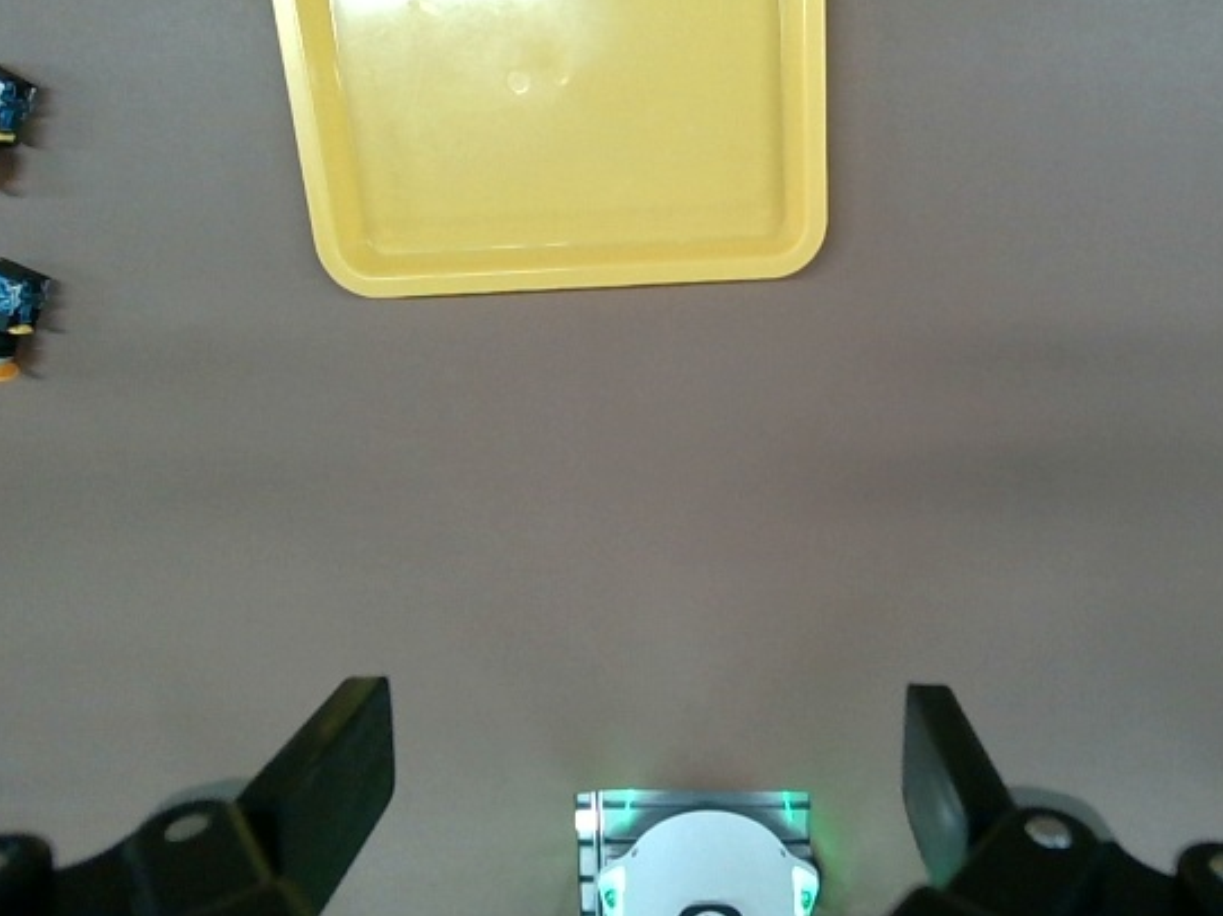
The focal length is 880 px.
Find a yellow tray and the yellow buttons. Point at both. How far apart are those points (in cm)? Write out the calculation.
Yellow tray: pixel (292, 64), depth ~ 53.3 cm
Yellow buttons: pixel (5, 109), depth ~ 54.3 cm
Difference across the image ~ 18.7 cm
Depth difference = 54.3 - 53.3 = 1.0 cm
Straight-line distance = sqrt(difference across the image**2 + depth difference**2) = sqrt(18.7**2 + 1.0**2) = 18.7 cm
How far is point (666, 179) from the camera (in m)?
0.584
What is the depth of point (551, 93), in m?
0.567
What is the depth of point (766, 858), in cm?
70.2
